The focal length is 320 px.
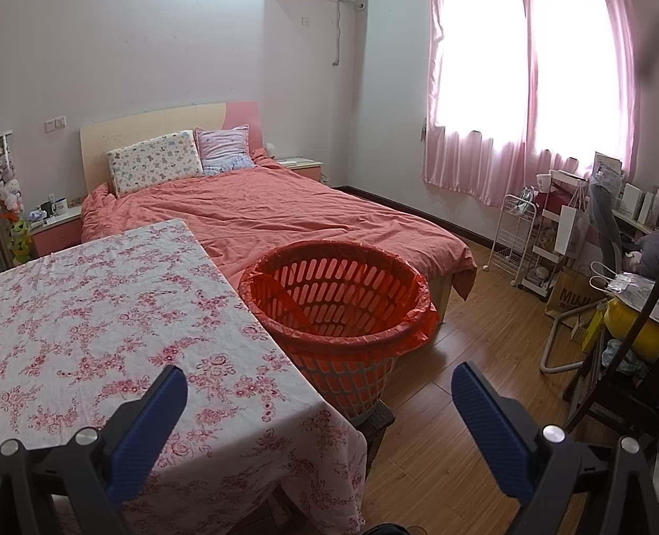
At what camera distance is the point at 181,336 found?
13.36 inches

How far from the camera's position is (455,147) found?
7.902 ft

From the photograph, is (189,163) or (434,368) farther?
(189,163)

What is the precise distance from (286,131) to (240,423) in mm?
2990

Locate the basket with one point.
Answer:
[339,300]

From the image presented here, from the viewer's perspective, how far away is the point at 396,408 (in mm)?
1113

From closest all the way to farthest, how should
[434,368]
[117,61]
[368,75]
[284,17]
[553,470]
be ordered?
[553,470]
[434,368]
[117,61]
[284,17]
[368,75]

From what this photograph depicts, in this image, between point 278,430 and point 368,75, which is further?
point 368,75

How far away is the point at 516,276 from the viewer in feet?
6.306

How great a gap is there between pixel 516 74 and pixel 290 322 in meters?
2.412

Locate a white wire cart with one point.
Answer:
[521,238]

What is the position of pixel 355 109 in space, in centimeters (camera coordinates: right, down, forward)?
(29.0, -169.4, 315.1)

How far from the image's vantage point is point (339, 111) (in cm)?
312.7

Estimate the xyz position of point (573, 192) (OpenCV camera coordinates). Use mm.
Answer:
(1520, -483, 1540)

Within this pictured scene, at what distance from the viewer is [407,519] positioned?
0.718 meters

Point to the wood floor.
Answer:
(454, 358)

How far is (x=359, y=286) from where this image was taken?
0.613 metres

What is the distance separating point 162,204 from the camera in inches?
64.13

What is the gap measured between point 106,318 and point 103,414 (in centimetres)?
16.8

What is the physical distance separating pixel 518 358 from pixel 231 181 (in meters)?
1.996
